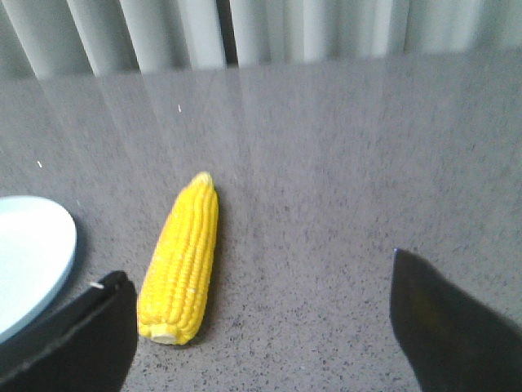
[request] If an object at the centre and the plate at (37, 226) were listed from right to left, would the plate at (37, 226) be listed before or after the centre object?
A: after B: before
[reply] A
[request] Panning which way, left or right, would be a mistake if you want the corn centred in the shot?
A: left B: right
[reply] B
